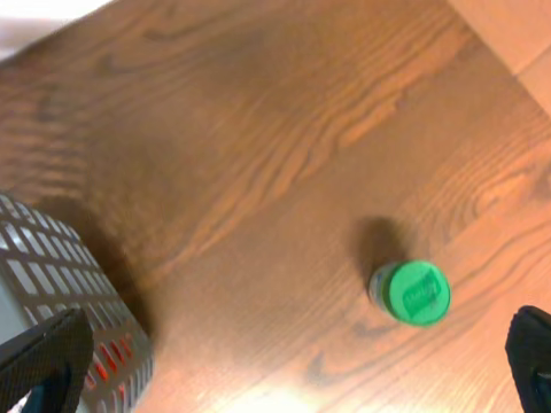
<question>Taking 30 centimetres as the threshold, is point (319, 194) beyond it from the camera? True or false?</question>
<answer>True.</answer>
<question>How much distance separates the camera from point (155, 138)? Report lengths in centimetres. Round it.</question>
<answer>Close to 49 centimetres.</answer>
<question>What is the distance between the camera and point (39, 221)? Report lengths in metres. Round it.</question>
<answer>I'd estimate 0.34 metres.</answer>
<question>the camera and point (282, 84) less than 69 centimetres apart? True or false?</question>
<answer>True.</answer>
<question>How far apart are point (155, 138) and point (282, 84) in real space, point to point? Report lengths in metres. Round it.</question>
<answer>Close to 0.18 metres.</answer>
